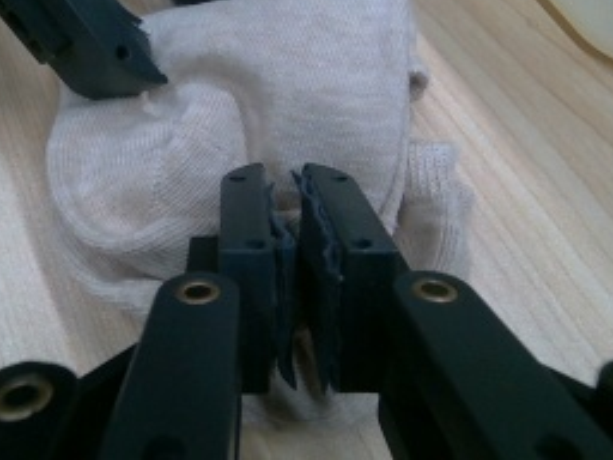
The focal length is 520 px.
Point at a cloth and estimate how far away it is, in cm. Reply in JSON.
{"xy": [293, 70], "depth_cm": 9.3}
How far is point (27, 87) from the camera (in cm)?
13.3
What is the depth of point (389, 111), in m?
0.091
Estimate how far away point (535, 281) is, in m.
0.122
